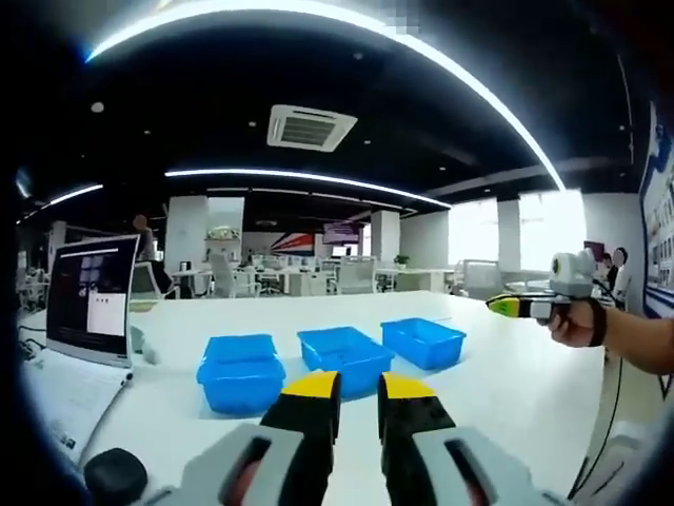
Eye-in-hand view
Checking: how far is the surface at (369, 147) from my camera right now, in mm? The surface at (369, 147) sits about 2828 mm away.
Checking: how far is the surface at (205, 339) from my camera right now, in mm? The surface at (205, 339) sits about 451 mm away.
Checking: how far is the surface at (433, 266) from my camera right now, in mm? The surface at (433, 266) sits about 5192 mm away.
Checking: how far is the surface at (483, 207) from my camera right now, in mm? The surface at (483, 207) sits about 4301 mm away.
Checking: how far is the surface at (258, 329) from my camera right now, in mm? The surface at (258, 329) sits about 580 mm away.
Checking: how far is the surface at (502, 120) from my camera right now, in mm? The surface at (502, 120) sits about 1697 mm away.
